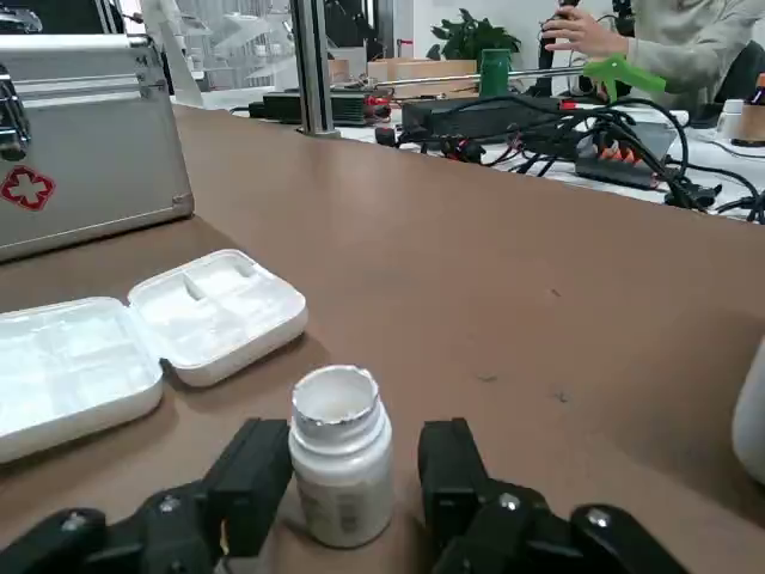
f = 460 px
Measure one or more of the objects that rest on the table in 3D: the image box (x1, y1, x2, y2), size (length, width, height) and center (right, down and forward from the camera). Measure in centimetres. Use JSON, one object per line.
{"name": "white plastic bottle", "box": [289, 366, 393, 548], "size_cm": [2.9, 2.5, 5.7], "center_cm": [-1.3, 5.8, 14.8]}

